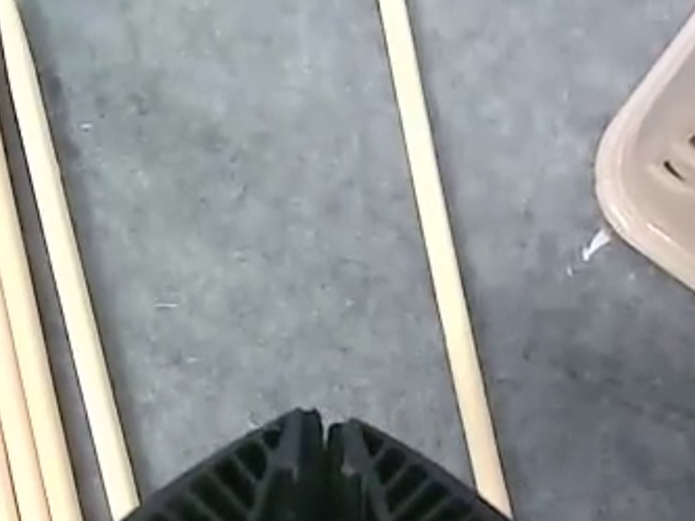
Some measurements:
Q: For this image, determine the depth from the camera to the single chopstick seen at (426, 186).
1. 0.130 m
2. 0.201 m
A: 2. 0.201 m
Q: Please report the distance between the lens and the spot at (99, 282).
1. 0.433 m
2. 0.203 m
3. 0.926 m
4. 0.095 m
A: 2. 0.203 m
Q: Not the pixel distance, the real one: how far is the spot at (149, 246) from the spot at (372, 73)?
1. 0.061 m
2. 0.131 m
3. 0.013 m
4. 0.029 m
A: 1. 0.061 m
